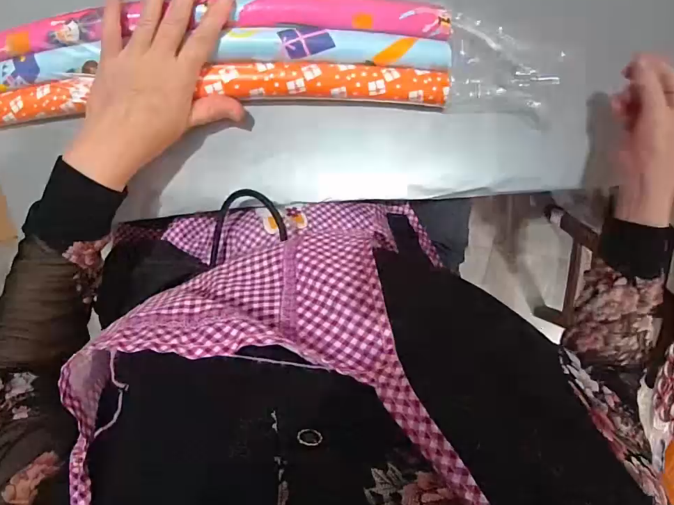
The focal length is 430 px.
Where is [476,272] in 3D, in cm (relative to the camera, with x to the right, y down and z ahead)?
(33.1, 4.5, 98.2)

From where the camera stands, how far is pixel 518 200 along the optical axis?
3.119 ft

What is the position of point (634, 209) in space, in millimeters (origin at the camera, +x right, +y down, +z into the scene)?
(251, -39, 297)

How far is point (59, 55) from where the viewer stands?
0.274 m

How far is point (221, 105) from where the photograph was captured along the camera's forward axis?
1.022ft

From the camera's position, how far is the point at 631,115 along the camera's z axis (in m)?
0.291

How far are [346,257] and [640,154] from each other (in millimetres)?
257

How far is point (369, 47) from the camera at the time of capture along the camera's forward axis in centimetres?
31.6

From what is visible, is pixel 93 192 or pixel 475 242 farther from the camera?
pixel 475 242

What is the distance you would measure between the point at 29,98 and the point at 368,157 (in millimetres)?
310

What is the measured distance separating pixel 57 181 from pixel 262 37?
0.633 ft

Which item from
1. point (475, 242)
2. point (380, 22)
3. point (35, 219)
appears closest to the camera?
point (35, 219)

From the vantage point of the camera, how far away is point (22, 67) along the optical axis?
0.268 meters

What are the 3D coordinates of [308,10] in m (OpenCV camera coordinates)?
(-0.018, -0.191, 0.299)

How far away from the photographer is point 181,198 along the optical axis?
360 millimetres

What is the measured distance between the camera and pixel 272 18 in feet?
0.977

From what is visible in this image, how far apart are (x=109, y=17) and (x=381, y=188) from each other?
282mm

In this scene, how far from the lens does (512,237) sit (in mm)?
977

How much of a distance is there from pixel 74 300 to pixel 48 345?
0.136 feet

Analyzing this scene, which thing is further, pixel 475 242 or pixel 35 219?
pixel 475 242

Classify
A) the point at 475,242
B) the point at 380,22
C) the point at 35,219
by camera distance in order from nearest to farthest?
1. the point at 35,219
2. the point at 380,22
3. the point at 475,242

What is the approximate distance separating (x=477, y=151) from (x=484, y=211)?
1.969 feet
